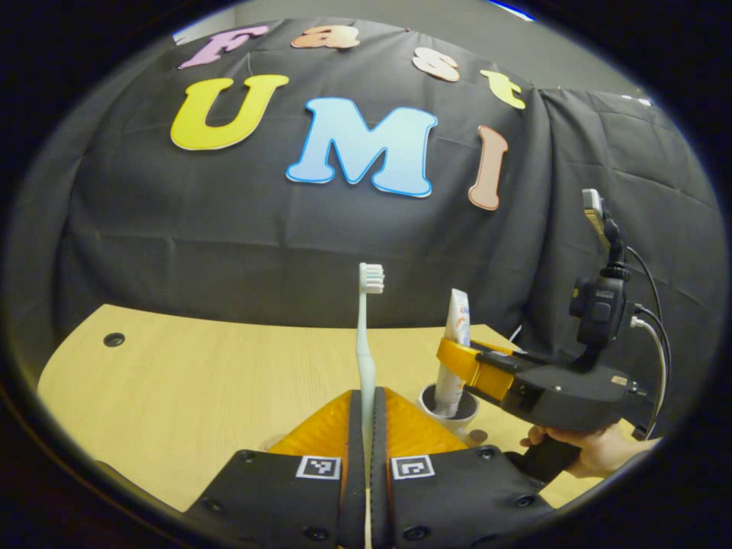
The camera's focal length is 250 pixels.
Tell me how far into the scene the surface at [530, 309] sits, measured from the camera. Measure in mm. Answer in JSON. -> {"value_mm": 918}
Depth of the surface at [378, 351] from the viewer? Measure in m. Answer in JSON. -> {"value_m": 0.539}
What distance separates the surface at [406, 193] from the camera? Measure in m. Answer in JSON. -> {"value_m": 0.691}
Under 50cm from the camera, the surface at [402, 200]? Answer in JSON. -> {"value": false}
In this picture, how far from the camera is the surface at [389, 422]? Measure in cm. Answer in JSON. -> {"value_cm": 9.1}
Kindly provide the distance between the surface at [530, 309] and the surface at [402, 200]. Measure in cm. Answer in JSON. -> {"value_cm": 81.5}
